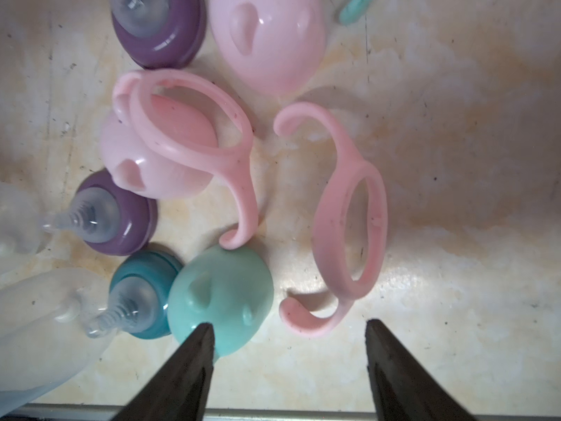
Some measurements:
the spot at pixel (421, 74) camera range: 14.2 centimeters
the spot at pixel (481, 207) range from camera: 14.1 centimeters
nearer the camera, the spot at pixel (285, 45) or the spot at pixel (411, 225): the spot at pixel (285, 45)
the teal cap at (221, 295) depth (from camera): 14.0 centimeters
